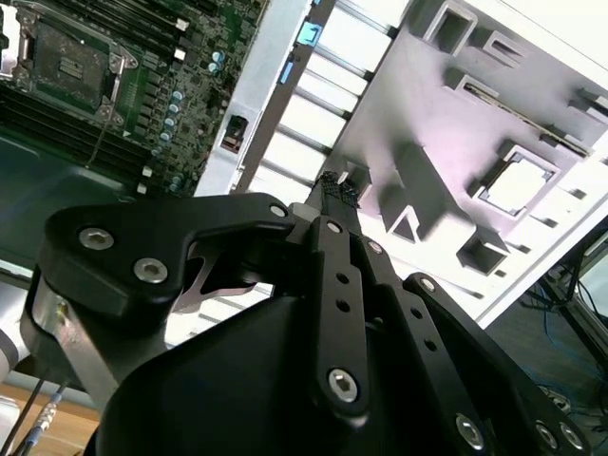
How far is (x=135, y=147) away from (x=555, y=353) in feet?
6.552

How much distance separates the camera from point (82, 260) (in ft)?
0.221

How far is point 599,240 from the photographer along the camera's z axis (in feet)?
3.668

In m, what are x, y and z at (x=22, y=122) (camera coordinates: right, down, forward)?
(-0.260, -0.097, 0.346)

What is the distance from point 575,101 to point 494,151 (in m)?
0.076

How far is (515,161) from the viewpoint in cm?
35.3

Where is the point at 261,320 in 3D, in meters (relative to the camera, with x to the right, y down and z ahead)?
(-0.008, 0.020, 0.078)

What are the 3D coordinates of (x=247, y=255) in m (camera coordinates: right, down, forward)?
(-0.016, 0.008, 0.108)

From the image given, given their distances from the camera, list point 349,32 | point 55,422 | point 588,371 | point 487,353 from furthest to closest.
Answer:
1. point 588,371
2. point 55,422
3. point 349,32
4. point 487,353

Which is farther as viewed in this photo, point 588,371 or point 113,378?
point 588,371

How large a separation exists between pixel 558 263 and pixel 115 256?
1.649m

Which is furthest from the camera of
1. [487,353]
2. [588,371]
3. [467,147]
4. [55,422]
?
[588,371]

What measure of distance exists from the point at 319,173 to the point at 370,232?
0.092 metres

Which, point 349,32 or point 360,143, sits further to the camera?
point 360,143

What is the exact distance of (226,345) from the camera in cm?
6.9

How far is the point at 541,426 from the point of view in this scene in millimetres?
78

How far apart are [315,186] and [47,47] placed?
0.296 m

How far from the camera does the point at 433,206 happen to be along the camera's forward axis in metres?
0.263

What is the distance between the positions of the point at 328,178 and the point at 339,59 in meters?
0.204

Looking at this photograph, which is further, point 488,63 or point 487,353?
point 488,63

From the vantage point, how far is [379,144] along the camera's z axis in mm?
365

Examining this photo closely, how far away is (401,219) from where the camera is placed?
400 mm

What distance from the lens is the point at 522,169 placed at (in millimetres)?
355
